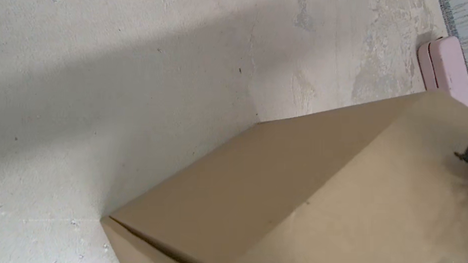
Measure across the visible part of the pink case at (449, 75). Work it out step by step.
True size: about 6.5 cm
Edges: (424, 82), (467, 71)
Size in the image = sqrt((467 - 424)^2 + (82 - 71)^2) = 44 px
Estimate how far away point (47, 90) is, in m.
0.22
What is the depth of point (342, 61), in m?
0.38
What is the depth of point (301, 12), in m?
0.35
